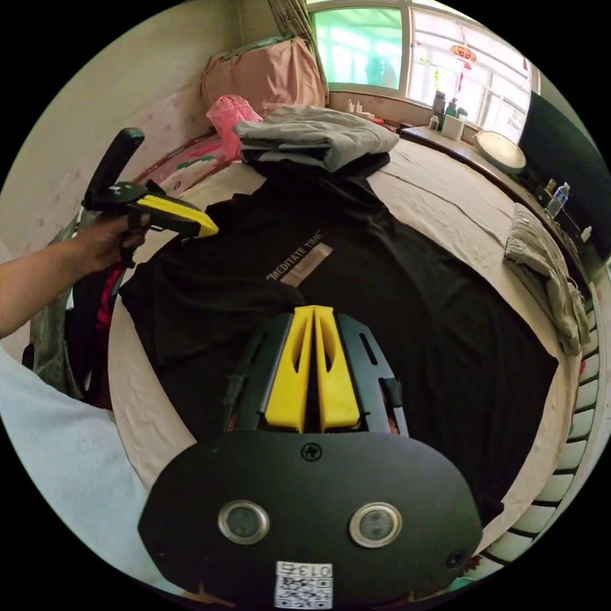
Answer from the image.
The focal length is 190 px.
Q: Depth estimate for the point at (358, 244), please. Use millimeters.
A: about 280 millimetres
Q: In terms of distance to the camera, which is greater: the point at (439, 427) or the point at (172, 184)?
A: the point at (172, 184)
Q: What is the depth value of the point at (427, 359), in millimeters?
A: about 198 millimetres
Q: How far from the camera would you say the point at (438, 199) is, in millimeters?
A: about 346 millimetres
